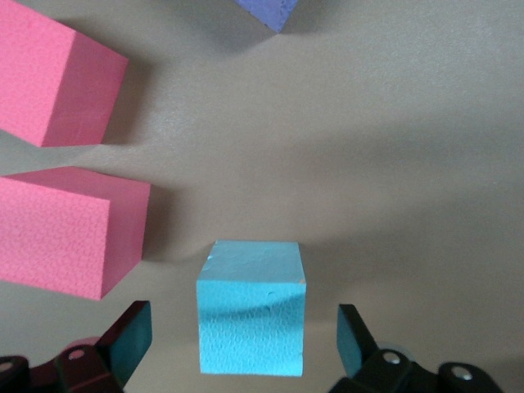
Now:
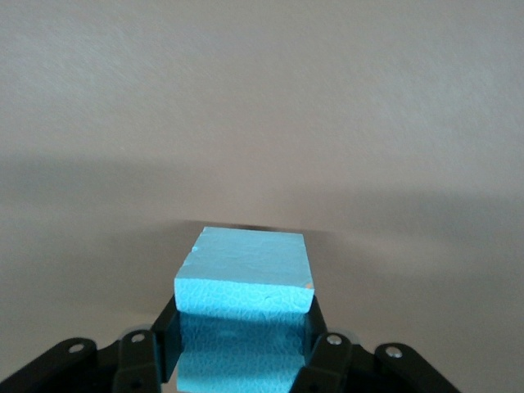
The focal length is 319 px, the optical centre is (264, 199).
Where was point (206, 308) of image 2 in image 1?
moved
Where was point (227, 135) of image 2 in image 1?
out of view
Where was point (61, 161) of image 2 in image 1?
[441, 215]
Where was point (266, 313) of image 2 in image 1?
moved
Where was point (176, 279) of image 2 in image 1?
moved
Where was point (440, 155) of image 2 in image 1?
out of view
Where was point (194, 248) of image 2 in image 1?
moved
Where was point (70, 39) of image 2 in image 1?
[439, 100]
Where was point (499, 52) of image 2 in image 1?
out of view
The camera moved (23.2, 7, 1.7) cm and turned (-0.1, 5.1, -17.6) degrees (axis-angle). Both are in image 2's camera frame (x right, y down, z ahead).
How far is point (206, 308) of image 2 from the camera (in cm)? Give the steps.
Match in image 1: it moved, so can't triangulate
Estimated depth ≈ 13.7 cm
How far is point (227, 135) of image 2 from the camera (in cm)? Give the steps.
Match in image 1: out of view, so can't triangulate
Estimated depth ≈ 21.1 cm
